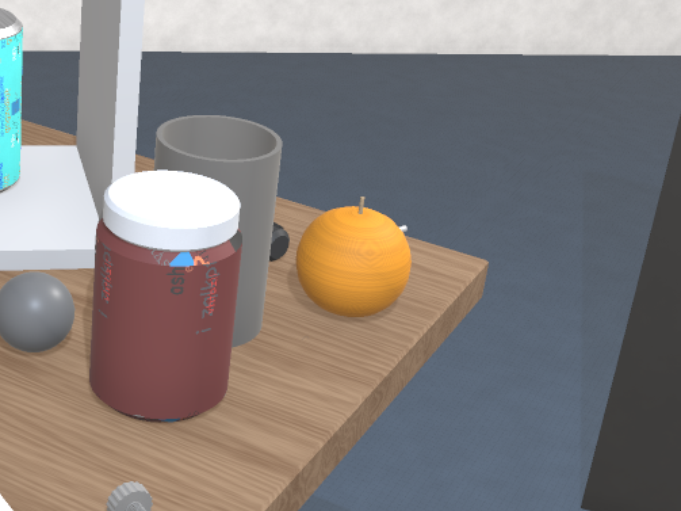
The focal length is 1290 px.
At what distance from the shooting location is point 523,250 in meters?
2.595

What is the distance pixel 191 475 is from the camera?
0.604 m

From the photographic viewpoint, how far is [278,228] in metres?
0.809

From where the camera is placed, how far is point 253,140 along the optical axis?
2.354 feet

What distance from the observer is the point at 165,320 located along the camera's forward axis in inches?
23.90

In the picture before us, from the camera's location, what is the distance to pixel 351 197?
2.728m

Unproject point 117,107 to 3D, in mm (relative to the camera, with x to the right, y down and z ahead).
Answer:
(-129, -85, 735)

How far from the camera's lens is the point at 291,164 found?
285.1cm

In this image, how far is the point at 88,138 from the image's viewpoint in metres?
0.850

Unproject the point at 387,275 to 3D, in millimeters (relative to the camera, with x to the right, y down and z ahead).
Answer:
(27, 12, 733)

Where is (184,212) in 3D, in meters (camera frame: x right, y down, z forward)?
(-0.073, -0.020, 0.602)

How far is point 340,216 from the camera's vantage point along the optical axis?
29.25 inches
